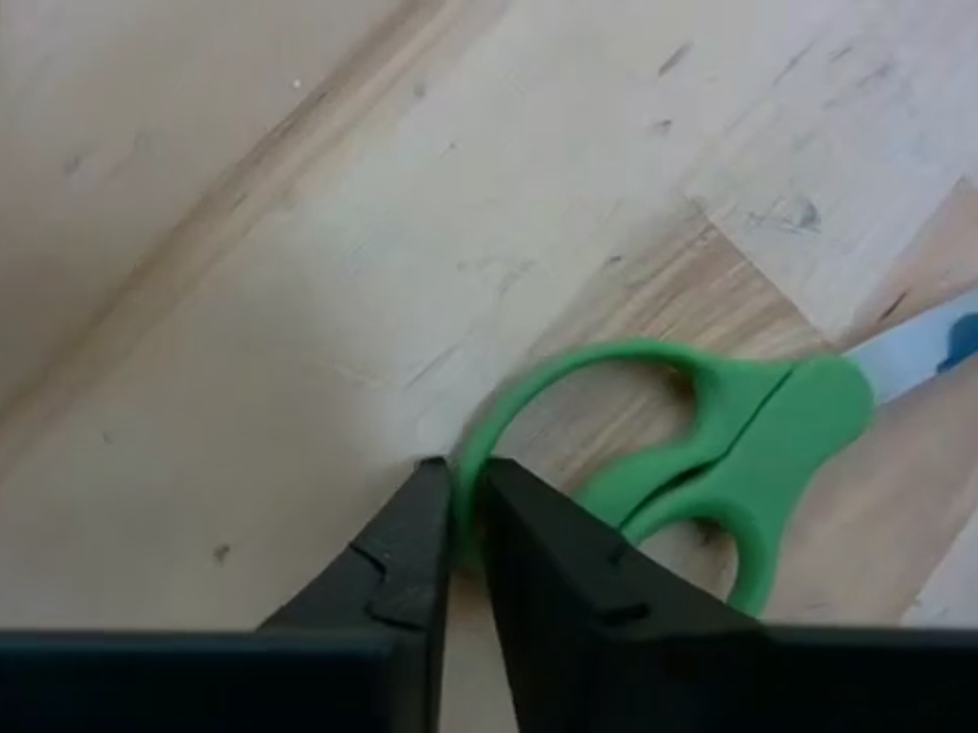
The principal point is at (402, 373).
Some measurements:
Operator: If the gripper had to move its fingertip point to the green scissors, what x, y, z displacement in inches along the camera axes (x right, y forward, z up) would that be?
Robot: (2.1, 0.0, 0.5)
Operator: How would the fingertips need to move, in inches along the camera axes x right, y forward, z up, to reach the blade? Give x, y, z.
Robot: (3.4, 0.4, 1.0)
